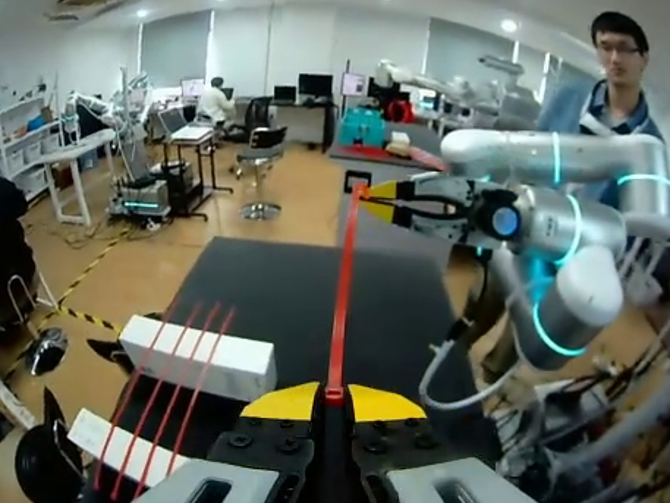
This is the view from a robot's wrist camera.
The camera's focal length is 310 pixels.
I'd like the distance from the camera to pixel 122,112. (in m) No need to be exact. Return JSON.
Answer:
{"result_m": 2.3}
What's the distance from my viewpoint to pixel 140,46 in m? No need to be exact. Return JSON.
Answer:
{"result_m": 4.2}
From the camera's point of view, is pixel 430,18 or pixel 354,358 farther away? Return JSON.
Answer:
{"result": "pixel 430,18"}
